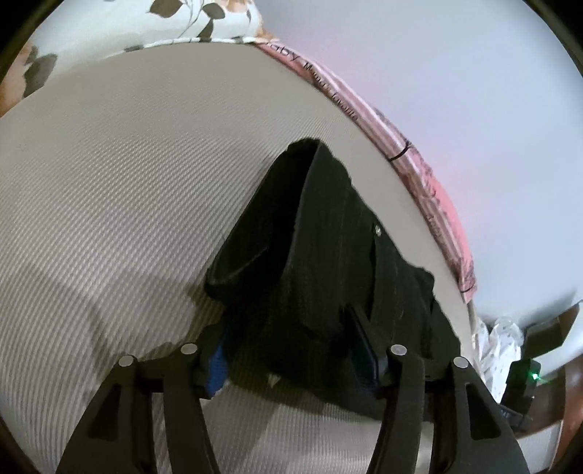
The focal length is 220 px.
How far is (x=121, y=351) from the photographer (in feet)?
0.289

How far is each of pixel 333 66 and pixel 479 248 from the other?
2.871ft

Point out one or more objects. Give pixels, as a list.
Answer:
- pants (328, 255)

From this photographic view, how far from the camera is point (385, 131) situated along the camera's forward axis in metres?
0.418

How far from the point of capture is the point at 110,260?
0.101 metres

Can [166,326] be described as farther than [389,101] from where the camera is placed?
No

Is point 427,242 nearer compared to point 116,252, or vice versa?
point 116,252

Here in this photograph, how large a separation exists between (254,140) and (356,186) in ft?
0.563

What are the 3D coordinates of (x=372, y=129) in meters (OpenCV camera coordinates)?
(0.170, -0.253, 0.424)

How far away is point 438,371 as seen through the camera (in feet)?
0.218

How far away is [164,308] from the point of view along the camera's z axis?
0.376 feet

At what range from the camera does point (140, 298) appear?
0.351 feet

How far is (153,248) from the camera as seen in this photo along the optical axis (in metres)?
0.122

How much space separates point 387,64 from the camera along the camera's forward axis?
432 millimetres

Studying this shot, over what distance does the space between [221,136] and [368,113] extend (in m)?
0.361

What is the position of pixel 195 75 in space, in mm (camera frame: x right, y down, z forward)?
(-115, -200, 191)

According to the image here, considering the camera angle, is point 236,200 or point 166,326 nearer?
point 166,326

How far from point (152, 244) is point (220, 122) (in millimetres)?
142
